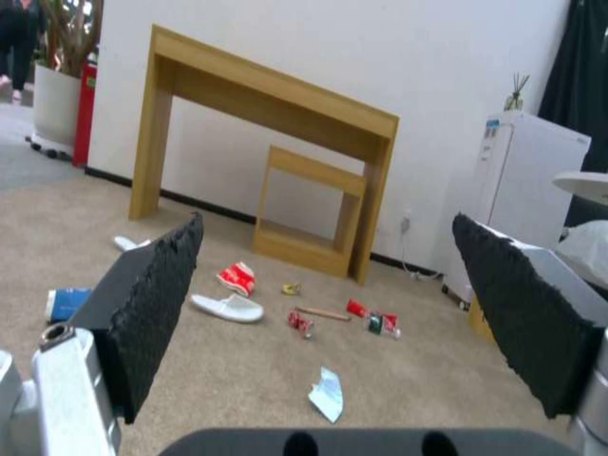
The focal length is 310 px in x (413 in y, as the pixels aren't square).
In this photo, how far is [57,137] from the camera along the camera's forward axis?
219.1cm

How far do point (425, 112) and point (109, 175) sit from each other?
235.1 centimetres

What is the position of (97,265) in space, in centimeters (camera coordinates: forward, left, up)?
(109.5, 75.1, -10.3)

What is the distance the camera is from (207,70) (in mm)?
1548

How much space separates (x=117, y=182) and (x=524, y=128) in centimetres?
269.5

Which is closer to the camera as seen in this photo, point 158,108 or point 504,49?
point 158,108

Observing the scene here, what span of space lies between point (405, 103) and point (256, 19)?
1180 millimetres

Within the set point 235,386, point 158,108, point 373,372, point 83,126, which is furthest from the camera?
point 83,126

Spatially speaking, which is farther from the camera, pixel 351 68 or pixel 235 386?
pixel 351 68

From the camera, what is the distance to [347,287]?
1.698m

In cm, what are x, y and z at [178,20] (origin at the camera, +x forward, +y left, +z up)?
(203.3, 85.0, 105.7)

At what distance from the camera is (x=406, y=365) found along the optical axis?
1.139 meters

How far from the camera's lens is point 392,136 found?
1.703m

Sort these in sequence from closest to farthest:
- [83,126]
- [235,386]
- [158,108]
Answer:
[235,386] → [158,108] → [83,126]

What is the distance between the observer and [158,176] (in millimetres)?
1892

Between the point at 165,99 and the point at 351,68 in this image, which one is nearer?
the point at 165,99

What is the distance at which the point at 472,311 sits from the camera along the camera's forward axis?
1.748 metres

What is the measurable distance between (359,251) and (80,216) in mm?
1481

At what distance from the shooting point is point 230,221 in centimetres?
216.2

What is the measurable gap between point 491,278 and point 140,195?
1.814 metres

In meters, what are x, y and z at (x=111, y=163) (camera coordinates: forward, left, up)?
(2.106, 1.350, 0.343)

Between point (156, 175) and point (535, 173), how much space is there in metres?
2.352

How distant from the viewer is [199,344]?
2.907ft
